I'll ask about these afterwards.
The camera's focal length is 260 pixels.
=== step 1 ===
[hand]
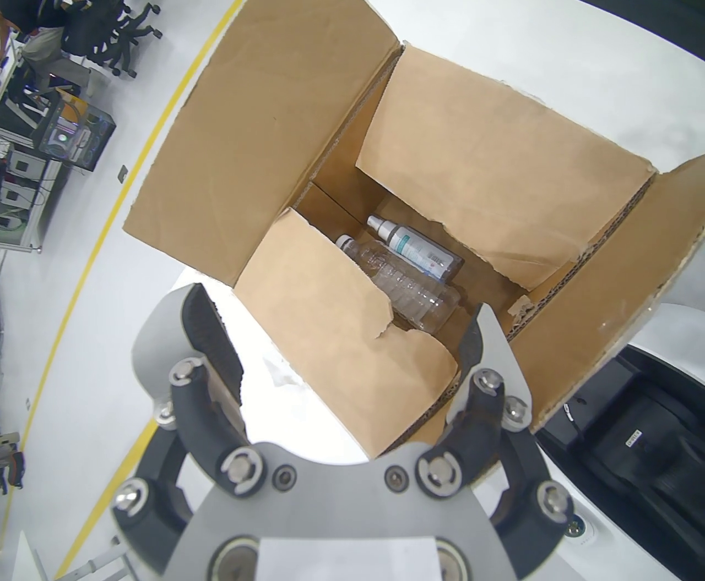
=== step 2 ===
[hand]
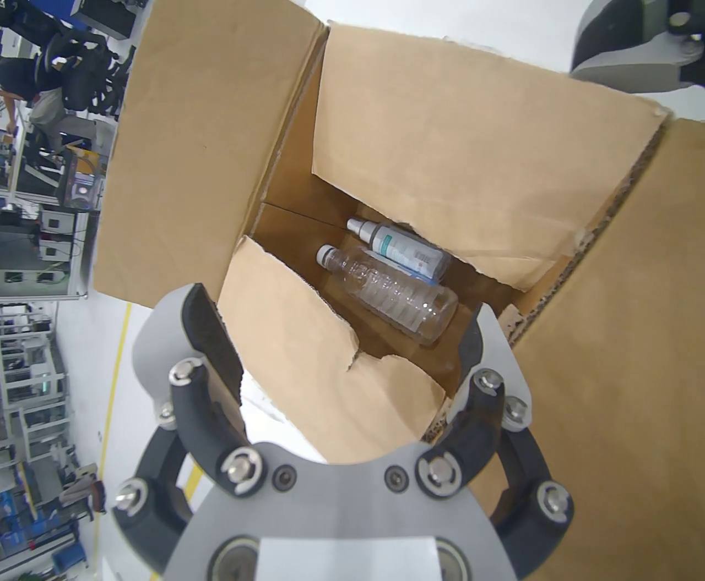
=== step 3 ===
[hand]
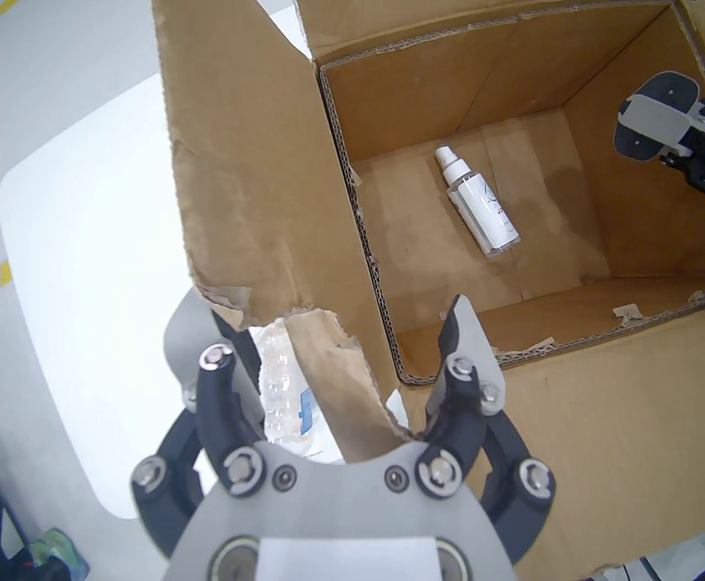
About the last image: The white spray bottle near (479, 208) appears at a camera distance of 12.1 inches.
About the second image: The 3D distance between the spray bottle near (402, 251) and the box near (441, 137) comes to 5.3 inches.
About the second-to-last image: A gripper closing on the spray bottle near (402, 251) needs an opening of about 1.6 inches.
